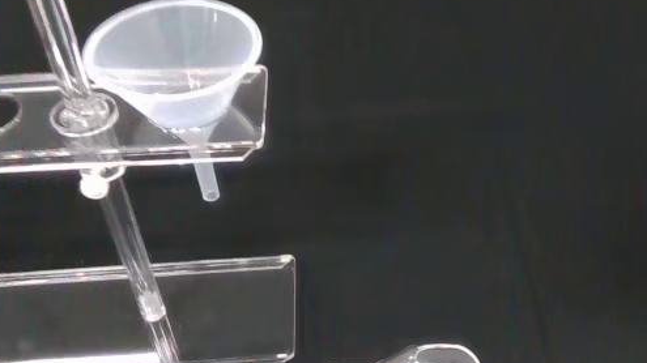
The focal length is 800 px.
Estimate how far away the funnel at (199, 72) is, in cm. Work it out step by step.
Real span: about 7.7 cm
Edges: (150, 120), (253, 21)
Span in pixels = sqrt((253 - 150)^2 + (120 - 21)^2) = 143 px
Distance = focal length * real span / span in pixels = 800 * 7.7 / 143 = 43.1 cm
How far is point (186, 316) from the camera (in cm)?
57.1
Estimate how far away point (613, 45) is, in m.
0.829
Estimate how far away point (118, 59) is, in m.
0.430
